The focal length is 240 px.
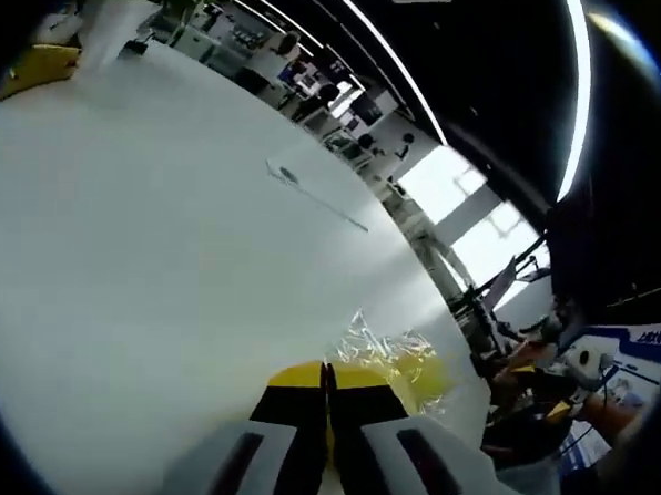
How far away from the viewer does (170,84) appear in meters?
0.283

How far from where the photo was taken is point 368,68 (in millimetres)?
5120

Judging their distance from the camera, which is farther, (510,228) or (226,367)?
(510,228)

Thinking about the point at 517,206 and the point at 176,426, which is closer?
the point at 176,426

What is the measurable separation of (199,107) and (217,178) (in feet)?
0.703

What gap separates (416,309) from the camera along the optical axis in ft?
1.527

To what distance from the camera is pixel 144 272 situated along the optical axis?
11.3 cm

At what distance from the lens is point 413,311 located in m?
0.440

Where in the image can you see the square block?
[395, 372]

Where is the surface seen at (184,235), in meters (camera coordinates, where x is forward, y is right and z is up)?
(0.157, -0.113, 0.010)

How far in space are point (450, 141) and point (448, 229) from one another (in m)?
2.304

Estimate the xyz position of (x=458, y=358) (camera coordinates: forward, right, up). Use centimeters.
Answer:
(49.1, 33.2, -28.4)

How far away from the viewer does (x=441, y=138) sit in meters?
4.928

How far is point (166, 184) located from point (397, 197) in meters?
4.917

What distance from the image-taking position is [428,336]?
16.60 inches

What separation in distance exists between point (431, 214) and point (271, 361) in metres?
5.340

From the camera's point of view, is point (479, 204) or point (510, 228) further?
point (479, 204)

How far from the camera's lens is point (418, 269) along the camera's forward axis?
0.769 m
